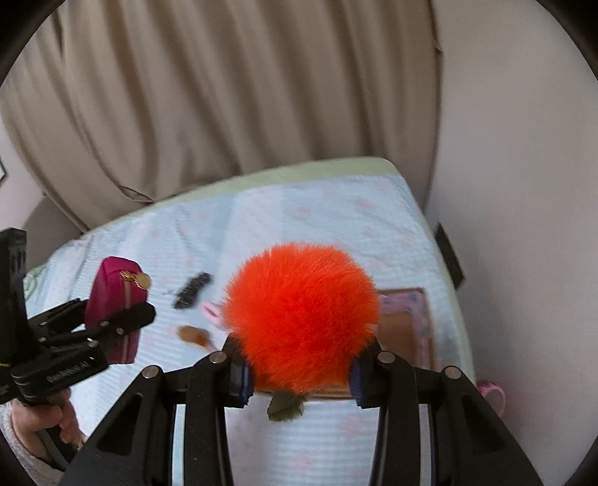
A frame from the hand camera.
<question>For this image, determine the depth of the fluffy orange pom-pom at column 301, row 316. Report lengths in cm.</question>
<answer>Approximately 8.1 cm.</answer>
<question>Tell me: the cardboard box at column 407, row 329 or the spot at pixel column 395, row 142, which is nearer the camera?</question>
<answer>The cardboard box at column 407, row 329.</answer>
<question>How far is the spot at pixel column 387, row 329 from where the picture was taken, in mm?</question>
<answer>Approximately 370 mm.</answer>
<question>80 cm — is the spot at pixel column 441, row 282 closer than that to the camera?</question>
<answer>Yes.</answer>
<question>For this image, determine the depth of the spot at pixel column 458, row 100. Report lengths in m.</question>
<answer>Approximately 0.394 m.</answer>
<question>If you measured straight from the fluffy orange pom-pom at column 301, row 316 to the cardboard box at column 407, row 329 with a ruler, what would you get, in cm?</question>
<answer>Approximately 35.6 cm.</answer>
